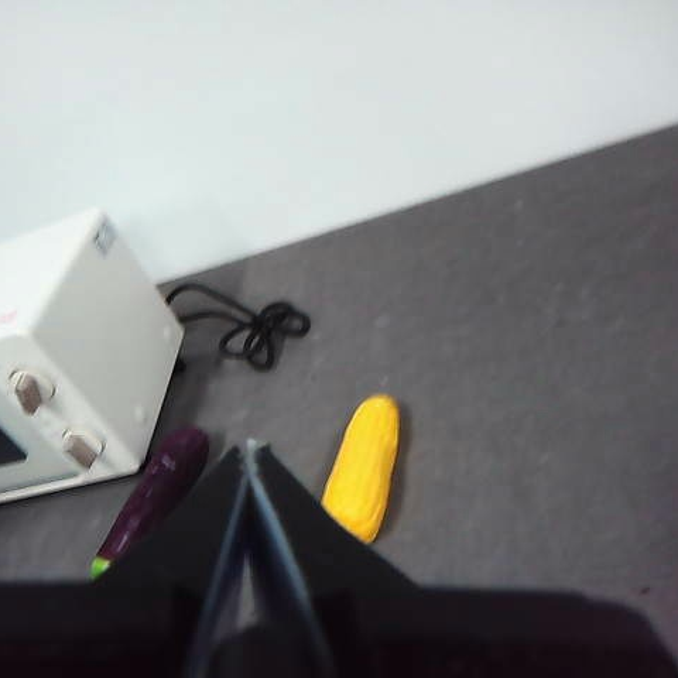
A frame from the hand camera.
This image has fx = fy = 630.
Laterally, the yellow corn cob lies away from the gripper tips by 7 centimeters to the right.
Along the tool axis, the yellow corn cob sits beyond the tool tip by 27 centimeters.
